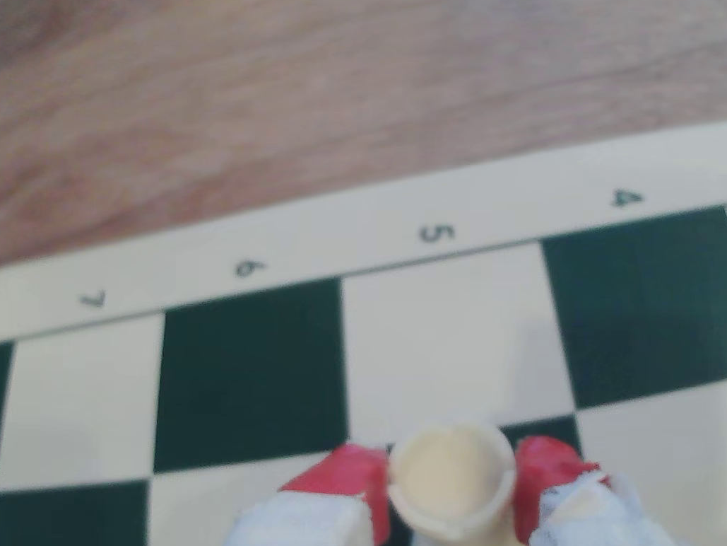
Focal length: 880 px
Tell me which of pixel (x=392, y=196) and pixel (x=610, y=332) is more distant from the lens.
pixel (x=392, y=196)
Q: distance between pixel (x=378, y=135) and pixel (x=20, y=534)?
approx. 11.4 cm
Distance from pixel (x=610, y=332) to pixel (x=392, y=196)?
approx. 5.4 cm
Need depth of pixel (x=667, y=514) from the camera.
approx. 12.3 cm
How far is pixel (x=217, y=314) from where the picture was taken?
approx. 16.9 cm
